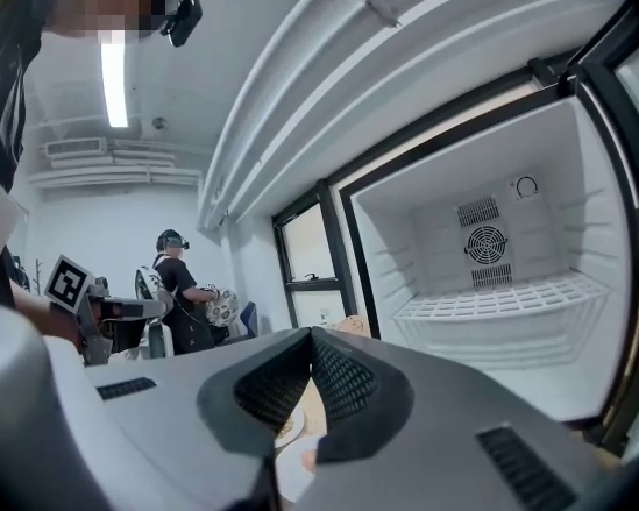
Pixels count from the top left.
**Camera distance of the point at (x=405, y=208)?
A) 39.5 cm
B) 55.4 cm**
A

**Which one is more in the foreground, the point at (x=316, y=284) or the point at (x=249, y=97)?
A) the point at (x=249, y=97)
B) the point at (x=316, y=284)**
A

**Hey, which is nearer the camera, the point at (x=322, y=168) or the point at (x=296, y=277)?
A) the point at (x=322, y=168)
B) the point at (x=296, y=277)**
A

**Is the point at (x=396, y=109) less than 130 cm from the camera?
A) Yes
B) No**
A

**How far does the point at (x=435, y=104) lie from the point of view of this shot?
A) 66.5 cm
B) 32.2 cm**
A

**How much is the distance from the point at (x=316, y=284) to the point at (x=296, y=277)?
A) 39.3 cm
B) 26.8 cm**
A

